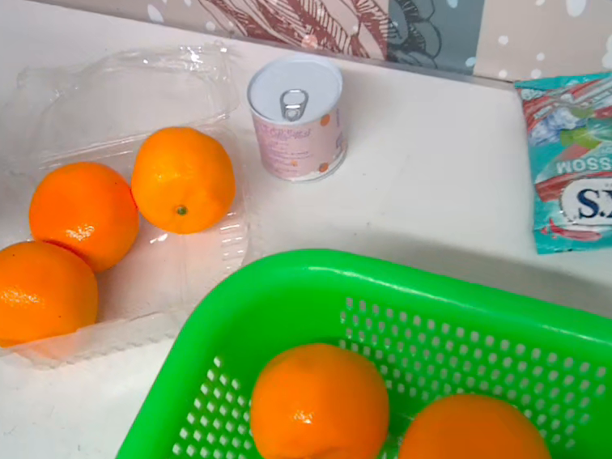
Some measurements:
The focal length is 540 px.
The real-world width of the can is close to 0.065 m.
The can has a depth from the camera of 0.420 m.
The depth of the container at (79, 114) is 0.527 m.
